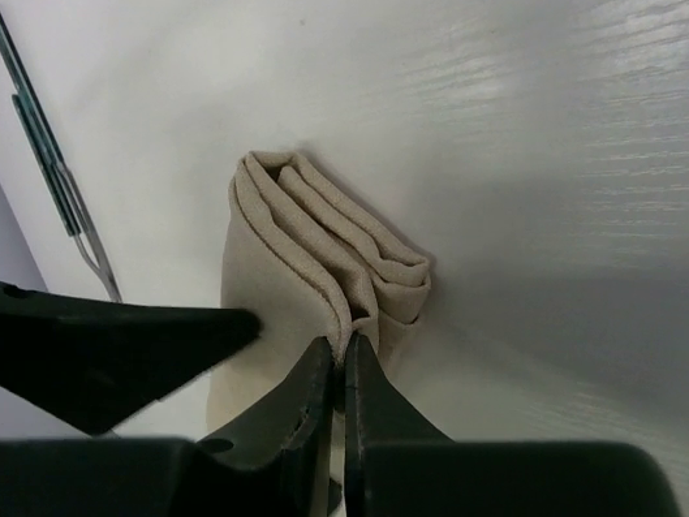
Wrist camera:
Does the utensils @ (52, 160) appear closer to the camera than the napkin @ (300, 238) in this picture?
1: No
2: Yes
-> 1
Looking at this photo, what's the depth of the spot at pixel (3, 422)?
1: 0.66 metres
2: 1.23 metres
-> 1
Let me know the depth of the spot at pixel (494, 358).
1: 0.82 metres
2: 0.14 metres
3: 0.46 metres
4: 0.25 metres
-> 2
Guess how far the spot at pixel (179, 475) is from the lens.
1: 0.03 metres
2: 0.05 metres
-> 1
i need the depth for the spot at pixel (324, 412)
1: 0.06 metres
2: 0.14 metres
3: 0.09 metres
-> 3
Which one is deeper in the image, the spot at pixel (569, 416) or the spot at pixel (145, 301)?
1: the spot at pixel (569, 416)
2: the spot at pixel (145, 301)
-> 2
